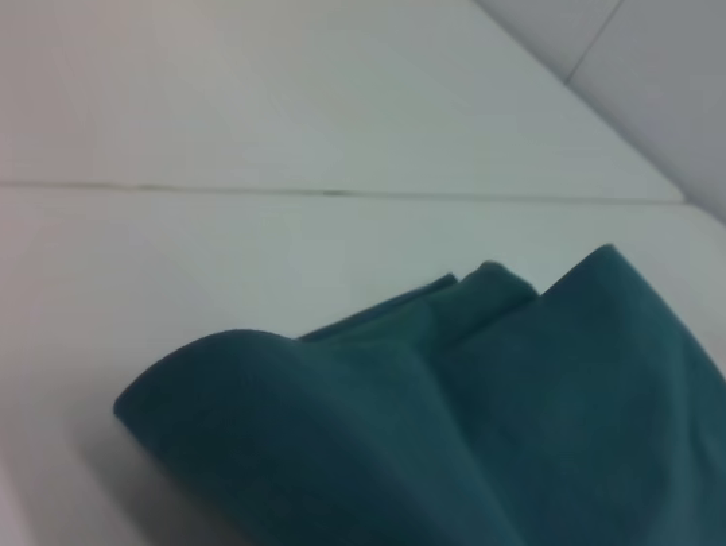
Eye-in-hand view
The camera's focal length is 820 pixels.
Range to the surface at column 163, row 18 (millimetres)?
500 mm

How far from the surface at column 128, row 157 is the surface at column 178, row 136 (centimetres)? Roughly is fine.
4 cm

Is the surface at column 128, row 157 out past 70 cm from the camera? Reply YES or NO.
NO

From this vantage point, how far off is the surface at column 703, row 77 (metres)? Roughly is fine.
0.77 m

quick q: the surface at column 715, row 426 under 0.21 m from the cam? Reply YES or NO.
NO

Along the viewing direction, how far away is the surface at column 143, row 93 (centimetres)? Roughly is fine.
42 cm

